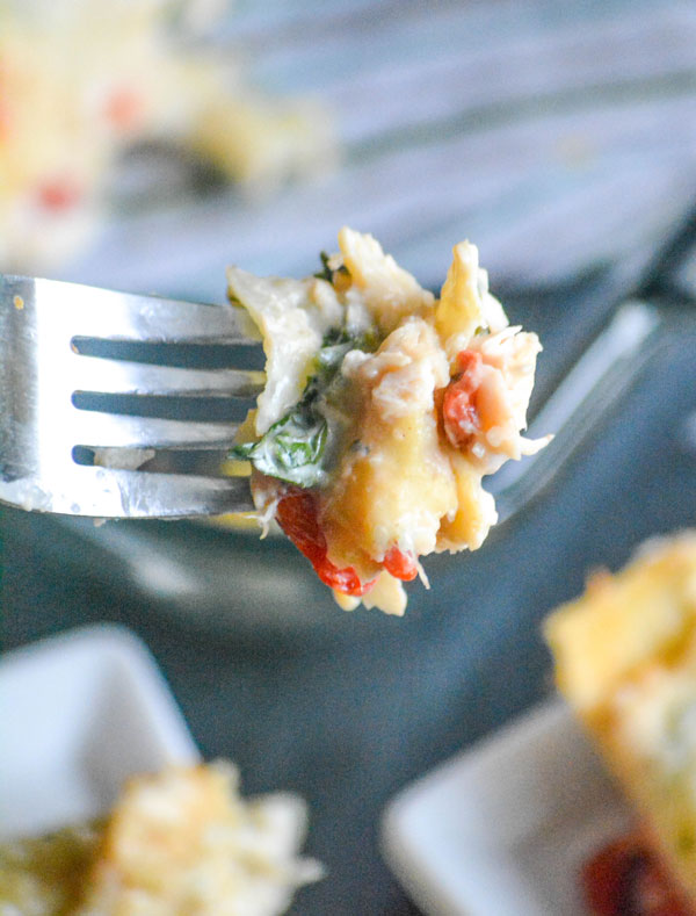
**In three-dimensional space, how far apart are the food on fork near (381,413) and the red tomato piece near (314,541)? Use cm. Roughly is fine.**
They're about 2 centimeters apart.

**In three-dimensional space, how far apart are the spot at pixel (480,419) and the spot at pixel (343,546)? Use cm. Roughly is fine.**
They're about 2 centimeters apart.

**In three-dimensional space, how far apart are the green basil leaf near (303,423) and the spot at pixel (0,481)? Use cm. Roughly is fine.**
They're about 3 centimeters apart.

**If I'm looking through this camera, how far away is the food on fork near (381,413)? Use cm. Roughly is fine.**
16 centimeters or so.

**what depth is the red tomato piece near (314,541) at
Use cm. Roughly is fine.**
It's roughly 17 centimeters from the lens.

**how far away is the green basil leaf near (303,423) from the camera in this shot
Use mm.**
169 millimeters or so.

